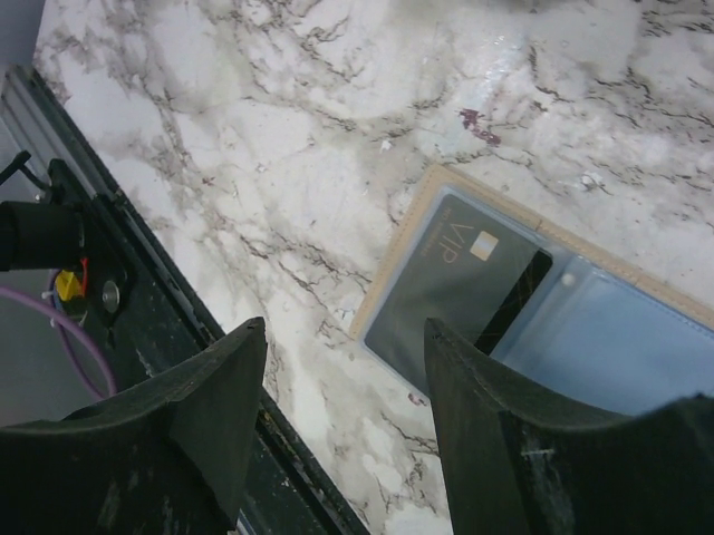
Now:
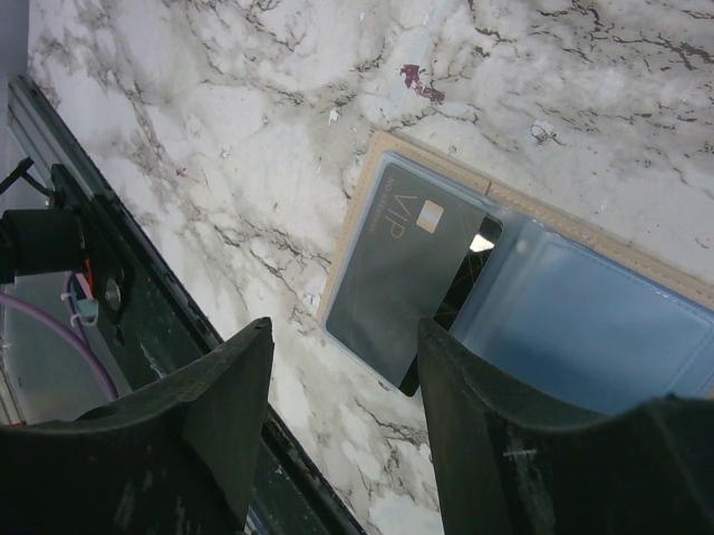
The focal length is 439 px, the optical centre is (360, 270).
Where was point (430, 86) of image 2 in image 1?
[487, 130]
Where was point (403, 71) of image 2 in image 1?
[461, 114]
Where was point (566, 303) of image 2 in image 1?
[606, 331]
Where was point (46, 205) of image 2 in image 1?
[37, 200]
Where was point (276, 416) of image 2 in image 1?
[285, 428]
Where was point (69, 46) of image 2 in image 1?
[90, 45]
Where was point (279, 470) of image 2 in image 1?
[286, 483]
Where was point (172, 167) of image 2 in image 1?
[198, 175]
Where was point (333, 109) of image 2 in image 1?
[385, 139]
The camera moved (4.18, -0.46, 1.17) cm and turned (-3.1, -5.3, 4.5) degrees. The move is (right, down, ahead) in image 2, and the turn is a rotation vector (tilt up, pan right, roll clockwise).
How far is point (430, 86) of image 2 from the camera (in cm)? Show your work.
Same point in image 1: (487, 130)
Lens distortion: small
Corrected for the turn = (487, 130) rotated by (3.1, 5.3, -4.5) degrees = (522, 87)
Shift in x = 522 − 430 = 92 px
Pixels from centre = 522 − 360 = 162 px
Depth = (focal length × move right − pixels from centre × move ahead) ÷ shift = (439 × 4.18 − 162 × 1.17) ÷ 92 = (1835.02 − 189.54) ÷ 92 = 1645.48 ÷ 92 = 17.9 cm
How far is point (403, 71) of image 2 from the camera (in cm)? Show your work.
Same point in image 1: (461, 114)
Lens distortion: small
Corrected for the turn = (461, 114) rotated by (3.1, 5.3, -4.5) degrees = (493, 73)
Shift in x = 493 − 403 = 90 px
Pixels from centre = 493 − 360 = 133 px
Depth = (focal length × move right − pixels from centre × move ahead) ÷ shift = (439 × 4.18 − 133 × 1.17) ÷ 90 = (1835.02 − 155.61) ÷ 90 = 1679.41 ÷ 90 = 18.7 cm
